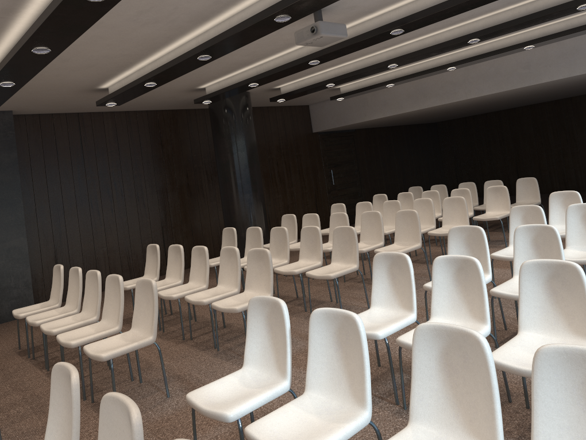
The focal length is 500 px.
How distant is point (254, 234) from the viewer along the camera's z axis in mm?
7329

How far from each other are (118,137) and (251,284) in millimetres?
5279

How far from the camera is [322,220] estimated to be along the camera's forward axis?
12480 mm

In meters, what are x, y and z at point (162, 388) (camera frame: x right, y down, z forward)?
(-1.07, 1.37, 4.42)

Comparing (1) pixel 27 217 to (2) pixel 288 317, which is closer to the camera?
(2) pixel 288 317

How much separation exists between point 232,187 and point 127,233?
84.2 inches

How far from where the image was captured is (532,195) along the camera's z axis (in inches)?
352

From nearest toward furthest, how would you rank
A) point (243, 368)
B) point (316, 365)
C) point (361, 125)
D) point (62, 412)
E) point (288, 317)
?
point (62, 412) < point (316, 365) < point (288, 317) < point (243, 368) < point (361, 125)

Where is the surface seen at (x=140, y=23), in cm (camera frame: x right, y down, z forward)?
(-140, -179, 441)

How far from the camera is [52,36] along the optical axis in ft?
12.3

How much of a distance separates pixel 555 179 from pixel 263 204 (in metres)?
8.72

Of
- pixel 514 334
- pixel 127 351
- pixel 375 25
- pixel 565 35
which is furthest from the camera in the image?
pixel 565 35

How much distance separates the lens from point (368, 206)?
28.7ft

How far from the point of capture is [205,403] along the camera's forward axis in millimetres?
2886

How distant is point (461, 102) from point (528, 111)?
521cm

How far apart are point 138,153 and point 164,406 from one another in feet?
20.6

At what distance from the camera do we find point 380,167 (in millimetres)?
13980

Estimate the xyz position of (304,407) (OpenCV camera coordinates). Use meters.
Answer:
(0.06, 0.91, 2.67)

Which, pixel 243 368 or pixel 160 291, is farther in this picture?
pixel 160 291

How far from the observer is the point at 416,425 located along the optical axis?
2311mm

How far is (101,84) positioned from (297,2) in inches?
157

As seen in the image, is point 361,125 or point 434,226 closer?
point 434,226

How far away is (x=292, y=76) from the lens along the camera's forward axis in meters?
8.11
